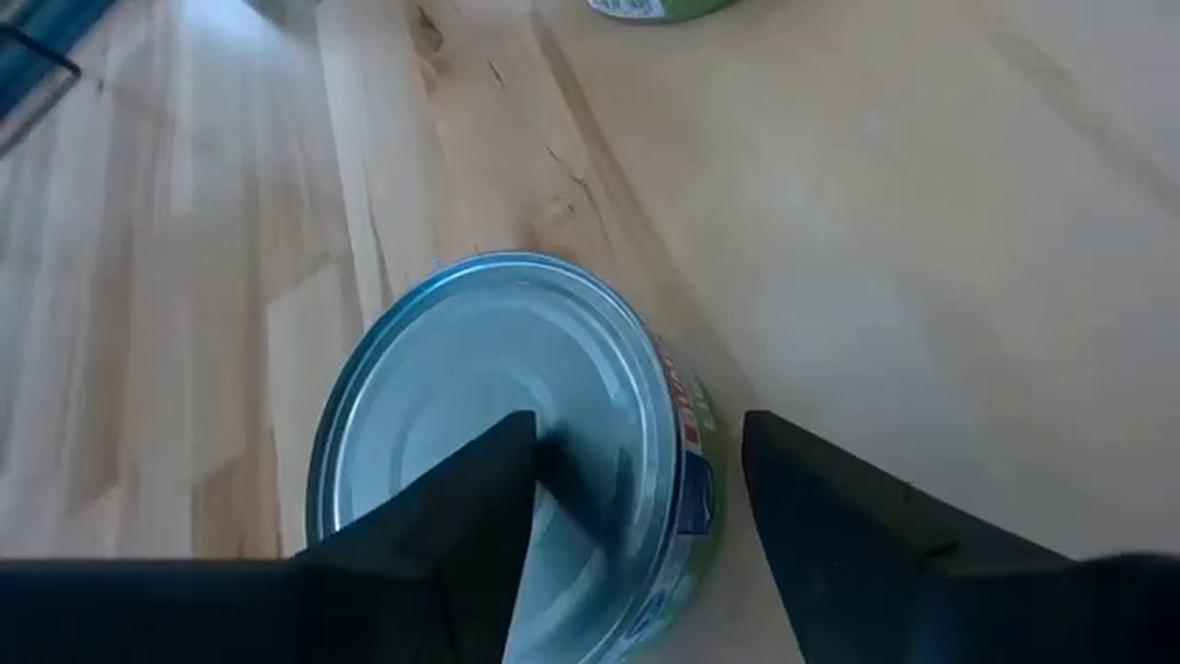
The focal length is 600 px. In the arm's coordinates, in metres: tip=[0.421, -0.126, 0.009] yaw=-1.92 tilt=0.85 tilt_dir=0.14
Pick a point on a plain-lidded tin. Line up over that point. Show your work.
Plain-lidded tin: at (509, 338)
Where the gripper would land: (649, 441)
Offset right in the picture: about -0.020 m
Offset up in the picture: about 0.018 m
Picture right, in the arm's axes = (cos(yaw), sin(yaw)) = (cos(-1.92), sin(-1.92)) = (-0.342, -0.940)
Picture up, in the arm's axes = (-sin(yaw), cos(yaw)) = (0.940, -0.342)
Move = offset right * picture right + offset up * picture up = -0.020 * (-0.342, -0.940) + 0.018 * (0.940, -0.342) = (0.024, 0.013) m
New position = tip + move = (0.421, -0.126) + (0.024, 0.013) = (0.445, -0.113) m
Length of the move = sqrt(0.024^2 + 0.013^2) = 0.027 m
Lined up before the move (within 0.02 m)? 0.027 >= 0.02, so no
